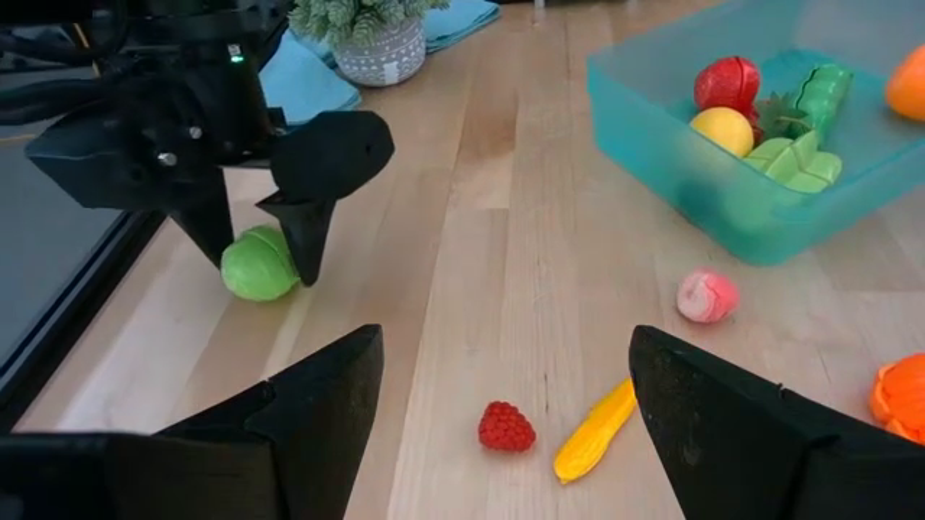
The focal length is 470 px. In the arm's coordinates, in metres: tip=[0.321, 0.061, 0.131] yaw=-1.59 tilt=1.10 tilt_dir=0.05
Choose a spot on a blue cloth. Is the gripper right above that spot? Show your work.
Blue cloth: at (307, 88)
Spot straight below the gripper: (532, 510)
Gap right in the image ≈ -0.187 m
Gap up in the image ≈ 0.385 m
Image right, in the arm's axes = (cos(yaw), sin(yaw)) = (cos(-1.59), sin(-1.59)) = (-0.019, -1.000)
Image up, in the arm's axes = (-sin(yaw), cos(yaw)) = (1.000, -0.019)
Move = gap right × image right + gap up × image up = -0.187 × (-0.019, -1.000) + 0.385 × (1.000, -0.019) = (0.389, 0.180) m
New position = tip + move = (0.321, 0.061) + (0.389, 0.180) = (0.710, 0.241) m
Length of the move = √(0.389² + 0.180²) = 0.429 m
Lined up (within 0.02 m)? 0.429 ≥ 0.02, so no
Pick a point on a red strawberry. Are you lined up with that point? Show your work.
Red strawberry: at (506, 431)
Spot straight below the gripper: (532, 510)
Gap right in the image ≈ -0.010 m
Gap up in the image ≈ 0.031 m
Image right, in the arm's axes = (cos(yaw), sin(yaw)) = (cos(-1.59), sin(-1.59)) = (-0.019, -1.000)
Image up, in the arm's axes = (-sin(yaw), cos(yaw)) = (1.000, -0.019)
Move = gap right × image right + gap up × image up = -0.010 × (-0.019, -1.000) + 0.031 × (1.000, -0.019) = (0.031, 0.009) m
New position = tip + move = (0.321, 0.061) + (0.031, 0.009) = (0.352, 0.070) m
Length of the move = √(0.031² + 0.009²) = 0.032 m
Lined up (within 0.02 m)? 0.032 ≥ 0.02, so no
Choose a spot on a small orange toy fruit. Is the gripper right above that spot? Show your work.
Small orange toy fruit: at (898, 396)
Spot straight below the gripper: (532, 510)
Gap right in the image ≈ 0.164 m
Gap up in the image ≈ 0.036 m
Image right, in the arm's axes = (cos(yaw), sin(yaw)) = (cos(-1.59), sin(-1.59)) = (-0.019, -1.000)
Image up, in the arm's axes = (-sin(yaw), cos(yaw)) = (1.000, -0.019)
Move = gap right × image right + gap up × image up = 0.164 × (-0.019, -1.000) + 0.036 × (1.000, -0.019) = (0.033, -0.165) m
New position = tip + move = (0.321, 0.061) + (0.033, -0.165) = (0.354, -0.104) m
Length of the move = √(0.033² + (-0.165)²) = 0.168 m
Lined up (within 0.02 m)? 0.168 ≥ 0.02, so no
